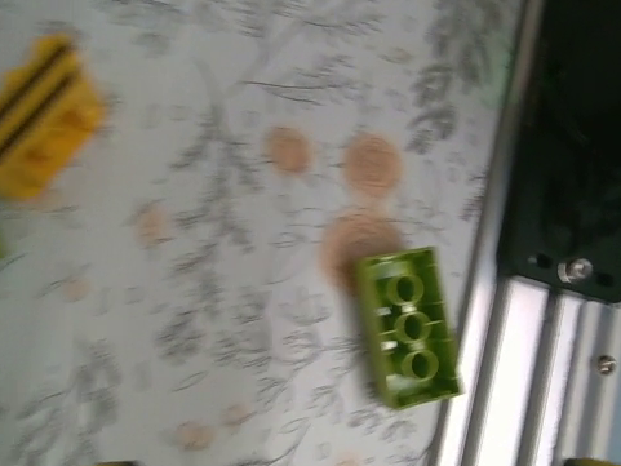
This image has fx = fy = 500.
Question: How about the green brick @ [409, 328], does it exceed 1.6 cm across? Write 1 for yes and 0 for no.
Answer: 1

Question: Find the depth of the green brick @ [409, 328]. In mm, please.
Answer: 213 mm.

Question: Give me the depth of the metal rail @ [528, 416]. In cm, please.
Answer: 24.2 cm.

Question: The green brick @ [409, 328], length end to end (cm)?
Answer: 6.3 cm.

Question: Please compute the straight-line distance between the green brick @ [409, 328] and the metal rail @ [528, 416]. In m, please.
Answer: 0.081 m.

